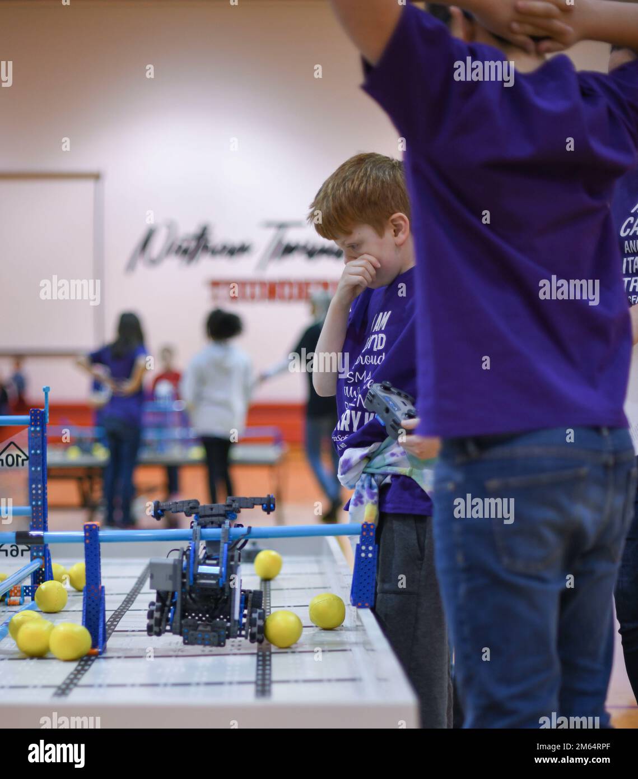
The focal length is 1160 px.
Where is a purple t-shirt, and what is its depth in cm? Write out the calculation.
Pixel: (372, 366)
Edge pixels: (377, 289), (384, 511)
Size in the image = √((384 − 377)² + (511 − 289)²) = 222 px
Physical size ≈ 42.9 cm
Depth = focal length × physical size ÷ size in the image = 1160 × 42.9 ÷ 222 = 224.2 cm
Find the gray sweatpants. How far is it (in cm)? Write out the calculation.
Pixel: (414, 611)
Edge pixels: (396, 514), (436, 726)
Size in the image = √((436 − 396)² + (726 − 514)²) = 216 px
Physical size ≈ 40.4 cm
Depth = focal length × physical size ÷ size in the image = 1160 × 40.4 ÷ 216 = 217.0 cm
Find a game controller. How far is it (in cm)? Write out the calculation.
Pixel: (390, 407)
Edge pixels: (372, 384), (403, 429)
Size in the image = √((403 − 372)² + (429 − 384)²) = 55 px
Physical size ≈ 9.8 cm
Depth = focal length × physical size ÷ size in the image = 1160 × 9.8 ÷ 55 = 206.7 cm
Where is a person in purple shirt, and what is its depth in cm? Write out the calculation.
Pixel: (359, 437)
Edge pixels: (351, 157), (422, 726)
Size in the image = √((422 − 351)² + (726 − 157)²) = 573 px
Physical size ≈ 109.1 cm
Depth = focal length × physical size ÷ size in the image = 1160 × 109.1 ÷ 573 = 220.9 cm
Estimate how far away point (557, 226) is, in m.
1.650
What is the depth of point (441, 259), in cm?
161.7
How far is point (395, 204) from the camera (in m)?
2.188
